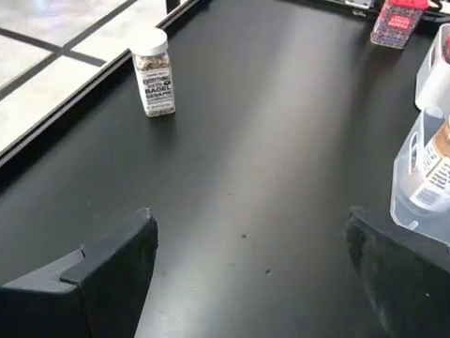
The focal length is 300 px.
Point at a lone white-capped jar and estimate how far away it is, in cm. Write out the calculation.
Pixel: (153, 76)
Edge pixels: (146, 28), (158, 115)
Size in pixels = sqrt((158 - 146)**2 + (115 - 28)**2) = 88 px
Real size ~ 11.2 cm
Depth = focal length * real size / size in pixels = 300 * 11.2 / 88 = 38.2 cm
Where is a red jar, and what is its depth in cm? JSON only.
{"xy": [398, 22], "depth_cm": 54.4}
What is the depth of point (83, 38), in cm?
219.6
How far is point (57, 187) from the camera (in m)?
0.355
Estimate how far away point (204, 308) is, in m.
0.281
